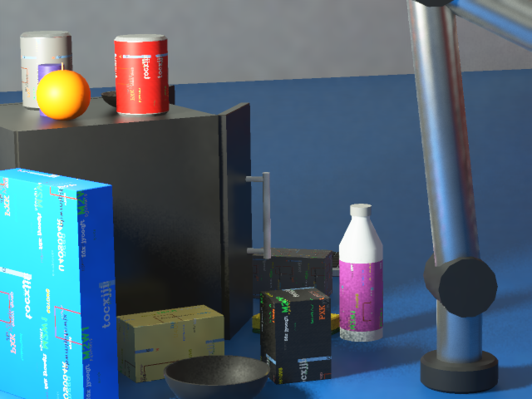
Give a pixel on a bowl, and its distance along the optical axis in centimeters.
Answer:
(217, 375), 210.3 centimeters

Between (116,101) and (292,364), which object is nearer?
(292,364)

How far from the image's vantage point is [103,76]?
5.564 m

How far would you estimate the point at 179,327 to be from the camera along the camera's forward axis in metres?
2.162

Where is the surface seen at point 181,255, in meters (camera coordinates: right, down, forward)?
(-0.118, 0.079, 2.286)

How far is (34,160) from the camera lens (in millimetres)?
2162

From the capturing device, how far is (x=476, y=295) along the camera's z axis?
2.065 meters

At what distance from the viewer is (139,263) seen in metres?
2.257

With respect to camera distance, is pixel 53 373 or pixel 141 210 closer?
pixel 53 373

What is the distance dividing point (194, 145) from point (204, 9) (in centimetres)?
340.0

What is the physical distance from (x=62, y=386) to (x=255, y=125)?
8.522 ft

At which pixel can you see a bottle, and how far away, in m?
[361, 278], 2.317 m

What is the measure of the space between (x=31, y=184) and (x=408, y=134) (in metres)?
2.458

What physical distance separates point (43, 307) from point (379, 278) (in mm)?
532

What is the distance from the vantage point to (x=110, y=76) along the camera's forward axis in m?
5.570

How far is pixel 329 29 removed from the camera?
5.750 metres

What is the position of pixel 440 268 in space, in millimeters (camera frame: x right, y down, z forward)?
(222, 88, 2073)

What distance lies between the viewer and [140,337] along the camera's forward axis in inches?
84.24

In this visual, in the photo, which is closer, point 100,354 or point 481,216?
point 100,354
